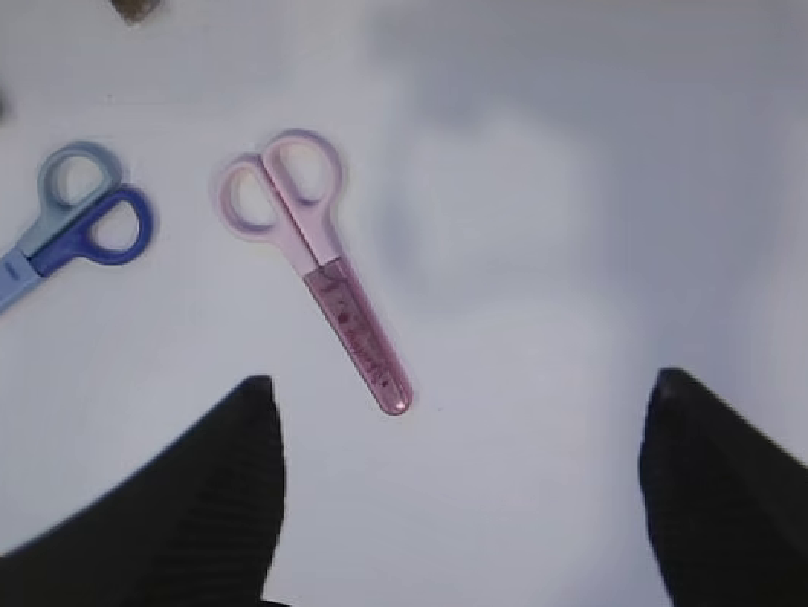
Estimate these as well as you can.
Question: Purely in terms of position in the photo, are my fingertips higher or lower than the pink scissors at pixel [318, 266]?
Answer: Lower.

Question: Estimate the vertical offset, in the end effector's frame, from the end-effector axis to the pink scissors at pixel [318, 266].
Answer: Down by 6.5 cm.

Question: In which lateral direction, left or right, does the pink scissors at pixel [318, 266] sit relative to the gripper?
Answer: Left.

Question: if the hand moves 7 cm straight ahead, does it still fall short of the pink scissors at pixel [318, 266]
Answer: Yes.

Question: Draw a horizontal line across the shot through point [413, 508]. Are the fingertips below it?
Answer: No.

